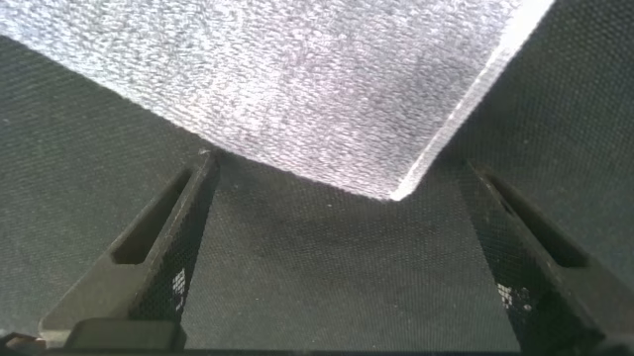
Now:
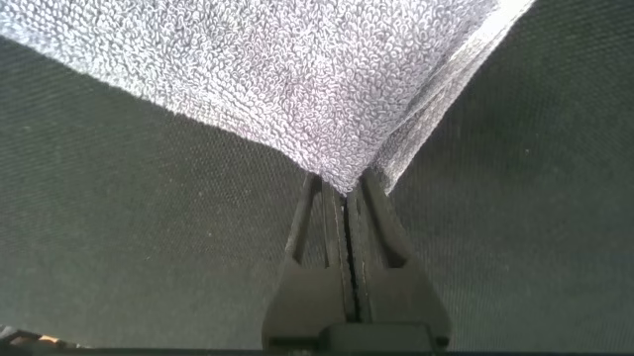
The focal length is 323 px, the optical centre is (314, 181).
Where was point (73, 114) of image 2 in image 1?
[57, 103]
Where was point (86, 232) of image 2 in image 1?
[73, 227]
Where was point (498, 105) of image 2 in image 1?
[496, 93]
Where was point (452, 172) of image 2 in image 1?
[448, 164]
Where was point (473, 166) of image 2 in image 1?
[470, 157]
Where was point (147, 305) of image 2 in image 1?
hidden
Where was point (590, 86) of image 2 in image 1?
[591, 73]
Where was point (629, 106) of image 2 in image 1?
[631, 94]
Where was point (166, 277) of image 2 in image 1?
hidden
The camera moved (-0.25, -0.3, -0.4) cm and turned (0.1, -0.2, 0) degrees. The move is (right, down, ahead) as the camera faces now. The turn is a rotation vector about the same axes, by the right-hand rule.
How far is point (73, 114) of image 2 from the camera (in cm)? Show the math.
Same point in image 1: (57, 103)
Lens distortion: small
Corrected for the turn = (57, 103) rotated by (-0.1, 0.2, 0) degrees = (59, 104)
Disparity in x = 59 - 73 = -14 px
Pixels from centre = 59 - 314 = -255 px
Depth = (focal length * move right - pixels from centre * move ahead) / disparity = (323 * (-0.25) - (-255) * (-0.4)) / (-14) = (-80.75 - 102) / (-14) = -182.75 / (-14) = 13.1 cm
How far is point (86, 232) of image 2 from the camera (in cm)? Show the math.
Same point in image 1: (73, 227)
Lens distortion: small
Corrected for the turn = (73, 227) rotated by (-0.1, 0.2, 0) degrees = (75, 227)
Disparity in x = 75 - 86 = -11 px
Pixels from centre = 75 - 314 = -239 px
Depth = (focal length * move right - pixels from centre * move ahead) / disparity = (323 * (-0.25) - (-239) * (-0.4)) / (-11) = (-80.75 - 95.6) / (-11) = -176.35 / (-11) = 16.0 cm
